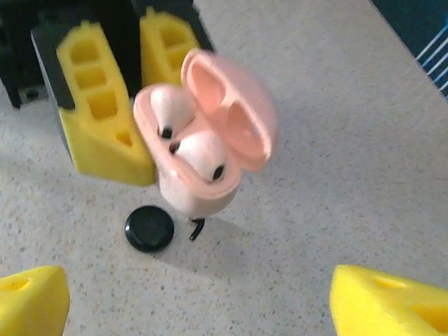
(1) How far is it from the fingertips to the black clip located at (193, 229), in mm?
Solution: about 305 mm
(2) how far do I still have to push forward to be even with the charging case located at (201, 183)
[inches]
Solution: about 1.2 in
